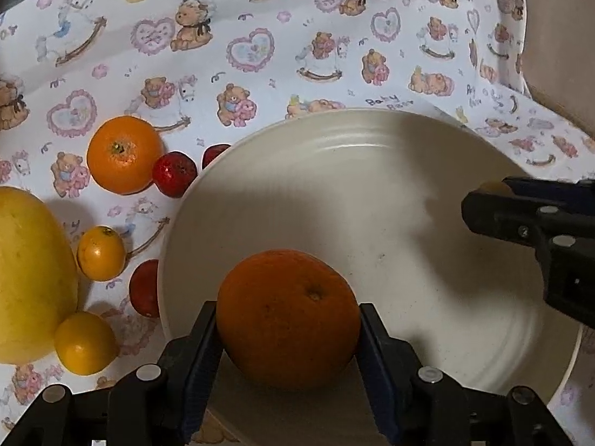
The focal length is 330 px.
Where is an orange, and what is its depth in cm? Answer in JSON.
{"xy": [288, 313], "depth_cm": 9.4}
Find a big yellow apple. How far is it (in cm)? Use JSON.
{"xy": [9, 255], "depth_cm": 10.0}
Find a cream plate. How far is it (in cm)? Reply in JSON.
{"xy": [366, 191], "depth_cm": 17.7}
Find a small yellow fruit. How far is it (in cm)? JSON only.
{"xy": [87, 347], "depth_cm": 11.4}
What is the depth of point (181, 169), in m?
0.18
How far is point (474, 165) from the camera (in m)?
0.17
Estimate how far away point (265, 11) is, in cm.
19.6
